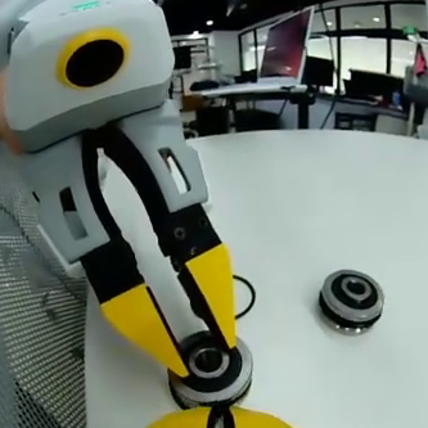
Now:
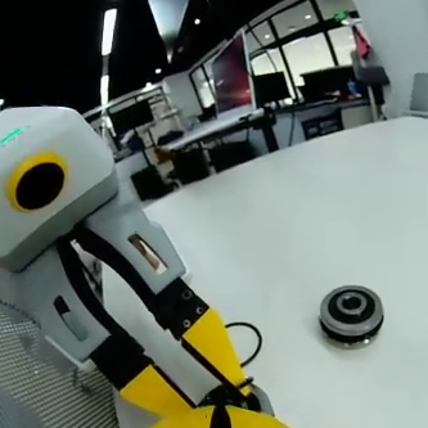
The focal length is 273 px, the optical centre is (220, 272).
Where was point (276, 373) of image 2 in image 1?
[265, 336]
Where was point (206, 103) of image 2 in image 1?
[246, 67]
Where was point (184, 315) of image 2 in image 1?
[193, 243]
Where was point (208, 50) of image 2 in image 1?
[266, 18]
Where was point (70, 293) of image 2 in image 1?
[80, 188]
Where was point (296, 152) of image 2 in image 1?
[329, 135]
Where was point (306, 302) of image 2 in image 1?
[308, 274]
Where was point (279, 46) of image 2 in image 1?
[338, 37]
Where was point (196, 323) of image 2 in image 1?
[203, 254]
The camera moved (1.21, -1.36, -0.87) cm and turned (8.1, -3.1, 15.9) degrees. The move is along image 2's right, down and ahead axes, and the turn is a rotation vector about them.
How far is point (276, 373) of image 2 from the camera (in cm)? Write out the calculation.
Same point in image 1: (265, 336)
Lens distortion: too large to triangulate
Depth by eye ~ 15.7 cm
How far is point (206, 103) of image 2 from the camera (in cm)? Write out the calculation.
Same point in image 1: (246, 67)
Lens distortion: too large to triangulate
Depth by eye ~ 437.6 cm
